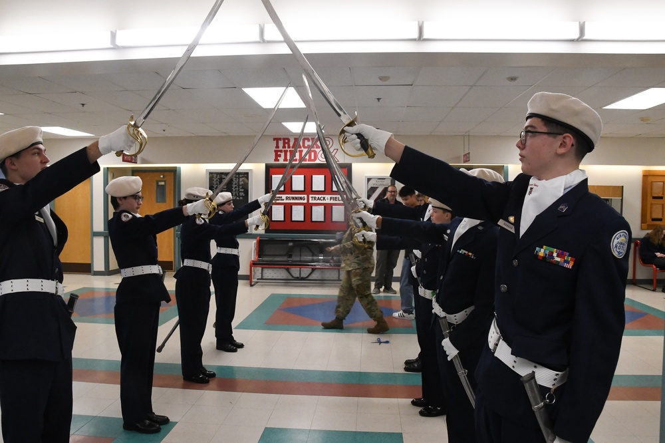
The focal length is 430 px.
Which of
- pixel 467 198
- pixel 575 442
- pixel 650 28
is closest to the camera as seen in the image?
pixel 575 442

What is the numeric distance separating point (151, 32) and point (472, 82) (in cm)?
338

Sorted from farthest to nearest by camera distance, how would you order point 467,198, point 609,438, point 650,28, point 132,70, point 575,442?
point 132,70 → point 650,28 → point 609,438 → point 467,198 → point 575,442

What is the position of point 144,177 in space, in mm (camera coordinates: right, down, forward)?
(-4423, -1041, 10023)

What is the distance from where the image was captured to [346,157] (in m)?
8.82

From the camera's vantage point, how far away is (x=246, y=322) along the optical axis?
5.82m

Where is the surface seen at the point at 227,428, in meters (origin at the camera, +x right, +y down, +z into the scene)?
(-0.74, 1.46, 3.00)

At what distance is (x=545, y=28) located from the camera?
3.56 m

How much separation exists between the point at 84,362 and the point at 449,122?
20.6 feet

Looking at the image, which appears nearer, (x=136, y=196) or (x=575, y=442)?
(x=575, y=442)

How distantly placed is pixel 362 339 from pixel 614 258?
4.17 metres

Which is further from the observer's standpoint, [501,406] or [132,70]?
[132,70]

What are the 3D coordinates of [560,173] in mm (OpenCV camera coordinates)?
(724, -151, 1350)

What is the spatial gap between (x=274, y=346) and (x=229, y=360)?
60 centimetres

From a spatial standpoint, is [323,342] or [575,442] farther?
[323,342]

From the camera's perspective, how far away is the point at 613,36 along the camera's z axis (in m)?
3.58

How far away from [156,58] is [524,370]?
3.99m

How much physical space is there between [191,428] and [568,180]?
2.87 m

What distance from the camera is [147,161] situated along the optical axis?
9.28 metres

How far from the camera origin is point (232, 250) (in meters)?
4.68

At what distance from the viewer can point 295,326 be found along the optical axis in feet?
18.6

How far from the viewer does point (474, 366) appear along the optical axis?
7.29 ft

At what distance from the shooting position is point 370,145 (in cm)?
150
